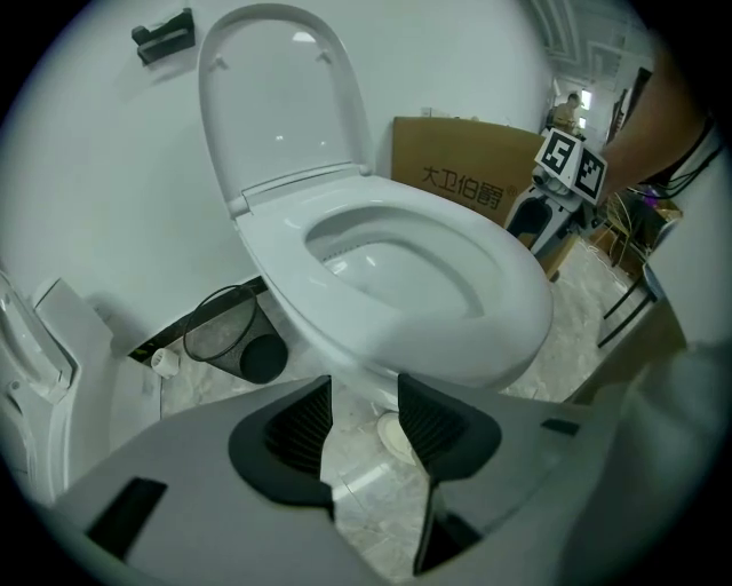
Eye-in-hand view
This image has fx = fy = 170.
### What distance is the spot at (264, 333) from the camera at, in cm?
Approx. 46.1cm.

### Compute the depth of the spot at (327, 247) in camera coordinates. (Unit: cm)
Approx. 40.6cm.

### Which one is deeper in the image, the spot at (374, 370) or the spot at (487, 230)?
The spot at (487, 230).

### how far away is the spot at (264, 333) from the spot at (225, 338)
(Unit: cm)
Approx. 37.1cm.

